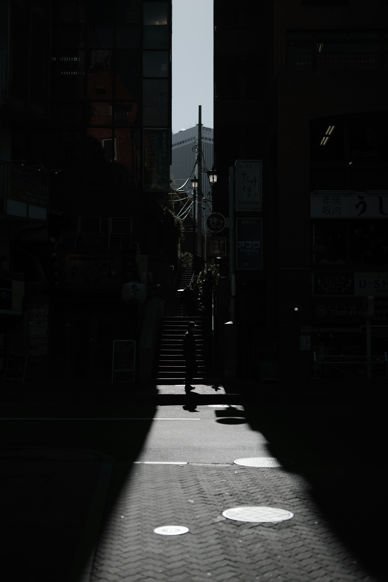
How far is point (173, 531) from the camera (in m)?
4.926
